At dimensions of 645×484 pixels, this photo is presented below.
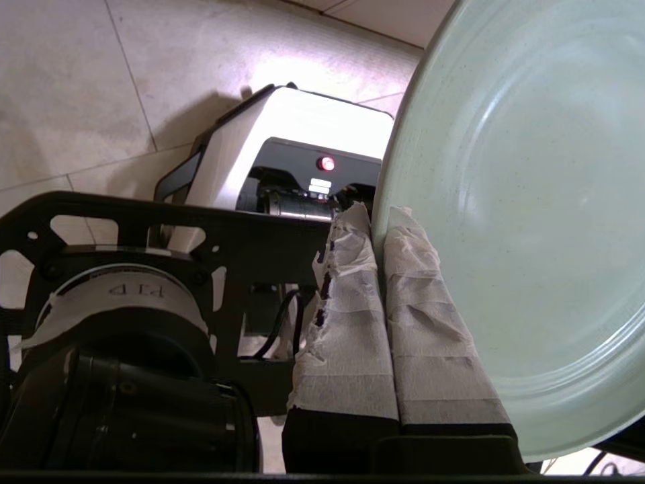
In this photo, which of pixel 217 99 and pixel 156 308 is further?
pixel 217 99

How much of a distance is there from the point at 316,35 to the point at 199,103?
30.0 cm

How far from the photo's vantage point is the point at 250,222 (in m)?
0.298

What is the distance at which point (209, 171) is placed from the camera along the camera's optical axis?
30.08 inches

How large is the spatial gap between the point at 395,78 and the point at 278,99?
1.448 feet

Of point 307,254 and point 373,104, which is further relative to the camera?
point 373,104

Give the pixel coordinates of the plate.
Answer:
(579, 201)

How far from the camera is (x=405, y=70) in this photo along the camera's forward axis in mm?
1089

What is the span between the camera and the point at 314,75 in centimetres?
101.2

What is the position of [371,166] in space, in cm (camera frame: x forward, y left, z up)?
(86.1, -9.7, 14.9)

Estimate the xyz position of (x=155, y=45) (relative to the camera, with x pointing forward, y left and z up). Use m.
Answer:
(0.881, 0.331, 0.391)

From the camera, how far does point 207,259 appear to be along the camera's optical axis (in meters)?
0.294

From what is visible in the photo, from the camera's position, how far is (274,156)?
78.8 cm

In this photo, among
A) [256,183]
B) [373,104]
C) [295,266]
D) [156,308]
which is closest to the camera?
[156,308]

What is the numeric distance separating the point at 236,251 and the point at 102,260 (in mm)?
81

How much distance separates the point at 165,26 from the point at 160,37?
0.023 m

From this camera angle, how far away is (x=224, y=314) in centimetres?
31.5

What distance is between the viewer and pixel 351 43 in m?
1.012
